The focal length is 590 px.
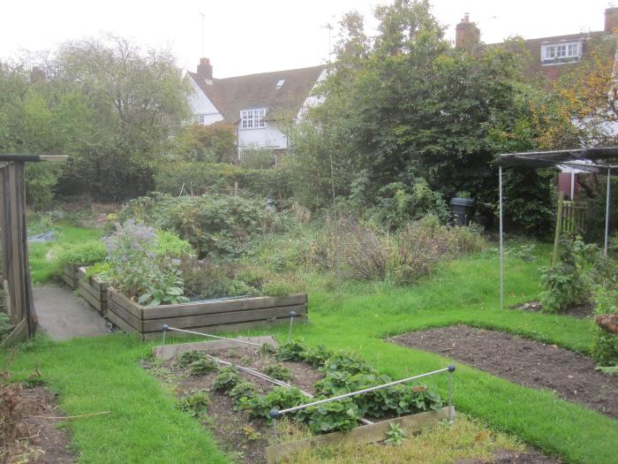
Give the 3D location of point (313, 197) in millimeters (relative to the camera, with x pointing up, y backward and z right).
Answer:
(1118, -19266, 158)

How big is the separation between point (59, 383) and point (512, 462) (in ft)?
12.8

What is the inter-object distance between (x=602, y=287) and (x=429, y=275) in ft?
11.2

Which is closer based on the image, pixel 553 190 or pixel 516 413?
pixel 516 413

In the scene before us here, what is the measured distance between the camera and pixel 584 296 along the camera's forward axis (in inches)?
334

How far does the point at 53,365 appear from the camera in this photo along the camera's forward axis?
596 centimetres

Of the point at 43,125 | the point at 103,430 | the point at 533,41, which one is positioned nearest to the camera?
the point at 103,430

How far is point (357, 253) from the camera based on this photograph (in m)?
10.2

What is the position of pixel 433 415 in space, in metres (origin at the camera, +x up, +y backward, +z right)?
(-1.41, -4.56, 0.96)

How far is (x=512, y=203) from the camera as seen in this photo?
15.2 metres

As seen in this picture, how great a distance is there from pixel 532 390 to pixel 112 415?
357 centimetres

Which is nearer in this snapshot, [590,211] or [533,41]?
[590,211]

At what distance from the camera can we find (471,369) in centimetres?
586

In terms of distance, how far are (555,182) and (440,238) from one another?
9.17 meters

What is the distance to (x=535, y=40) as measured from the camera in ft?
108

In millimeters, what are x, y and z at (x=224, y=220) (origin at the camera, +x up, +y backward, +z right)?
(256, -13211, -1877)

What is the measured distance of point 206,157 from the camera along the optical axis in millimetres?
28094

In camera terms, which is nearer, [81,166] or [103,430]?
[103,430]

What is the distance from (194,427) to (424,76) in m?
13.8

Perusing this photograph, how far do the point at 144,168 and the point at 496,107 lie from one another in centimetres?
1494

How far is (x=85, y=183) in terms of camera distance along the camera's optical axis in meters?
24.9

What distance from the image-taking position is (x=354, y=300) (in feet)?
29.3

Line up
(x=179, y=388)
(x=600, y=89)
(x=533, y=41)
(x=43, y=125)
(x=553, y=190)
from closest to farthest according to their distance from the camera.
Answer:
(x=179, y=388) < (x=600, y=89) < (x=553, y=190) < (x=43, y=125) < (x=533, y=41)
